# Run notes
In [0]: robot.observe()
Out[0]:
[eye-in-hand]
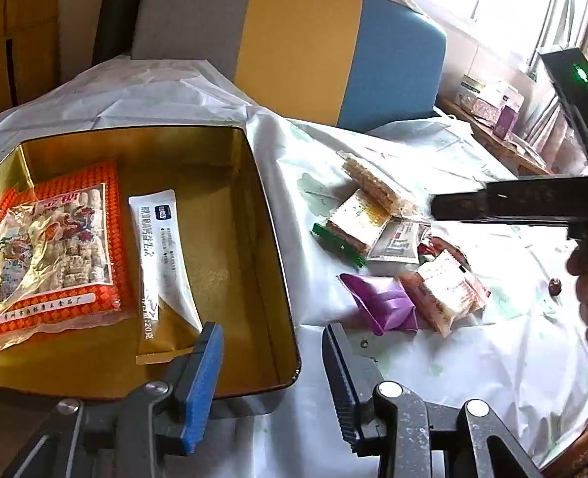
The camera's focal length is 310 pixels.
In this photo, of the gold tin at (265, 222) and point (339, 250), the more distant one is point (339, 250).
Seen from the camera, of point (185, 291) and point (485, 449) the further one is point (185, 291).
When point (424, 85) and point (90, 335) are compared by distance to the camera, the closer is point (90, 335).
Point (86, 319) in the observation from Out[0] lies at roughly 160 mm from the camera.
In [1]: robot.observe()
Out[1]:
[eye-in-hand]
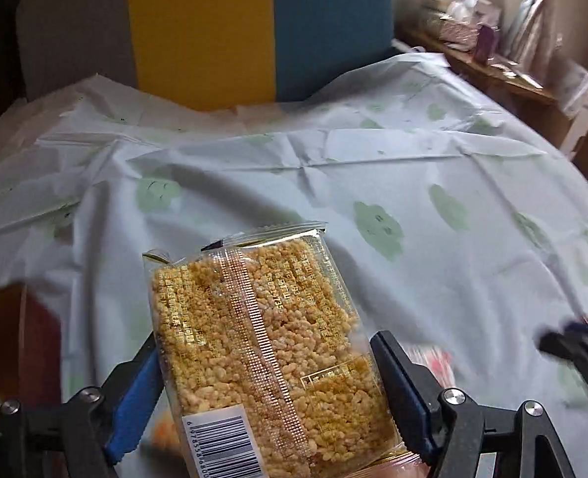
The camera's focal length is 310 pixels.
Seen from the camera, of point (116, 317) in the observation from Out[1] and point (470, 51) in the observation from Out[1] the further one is point (470, 51) in the observation from Out[1].
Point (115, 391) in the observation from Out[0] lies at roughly 142 mm from the camera.
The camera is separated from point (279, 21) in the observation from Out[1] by 650 mm.
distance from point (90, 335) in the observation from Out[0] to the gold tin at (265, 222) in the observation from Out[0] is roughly 148 mm
